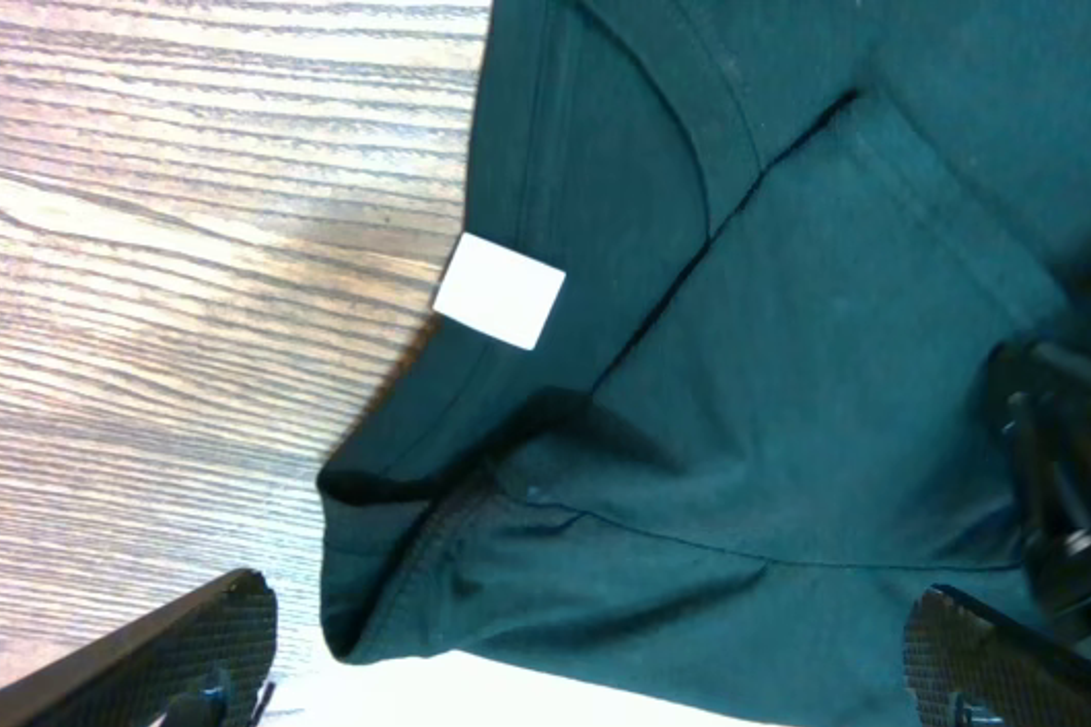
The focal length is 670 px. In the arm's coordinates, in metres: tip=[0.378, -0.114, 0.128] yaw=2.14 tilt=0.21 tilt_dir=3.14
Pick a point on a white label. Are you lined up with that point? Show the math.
White label: at (499, 289)
Where the gripper would land: (547, 360)
Error right in the image ≈ -0.015 m
Error up in the image ≈ 0.024 m
Image right, in the arm's axes = (cos(yaw), sin(yaw)) = (cos(2.14), sin(2.14)) = (-0.539, 0.842)
Image up, in the arm's axes = (-sin(yaw), cos(yaw)) = (-0.842, -0.539)
Move = error right × image right + error up × image up = -0.015 × (-0.539, 0.842) + 0.024 × (-0.842, -0.539) = (-0.012, -0.026) m
Goal = tip + move = (0.378, -0.114) + (-0.012, -0.026) = (0.366, -0.140) m
Distance to move = √((-0.012)² + (-0.026)²) = 0.029 m
Lined up (within 0.02 m)? 0.029 ≥ 0.02, so no
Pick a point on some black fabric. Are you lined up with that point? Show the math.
Black fabric: at (836, 188)
Where the gripper would land: (547, 360)
Error right in the image ≈ 0.095 m
Error up in the image ≈ 0.056 m
Image right, in the arm's axes = (cos(yaw), sin(yaw)) = (cos(2.14), sin(2.14)) = (-0.539, 0.842)
Image up, in the arm's axes = (-sin(yaw), cos(yaw)) = (-0.842, -0.539)
Move = error right × image right + error up × image up = 0.095 × (-0.539, 0.842) + 0.056 × (-0.842, -0.539) = (-0.098, 0.050) m
Goal = tip + move = (0.378, -0.114) + (-0.098, 0.050) = (0.280, -0.064) m
Distance to move = √((-0.098)² + 0.050²) = 0.110 m
Lined up (within 0.02 m)? 0.110 ≥ 0.02, so no
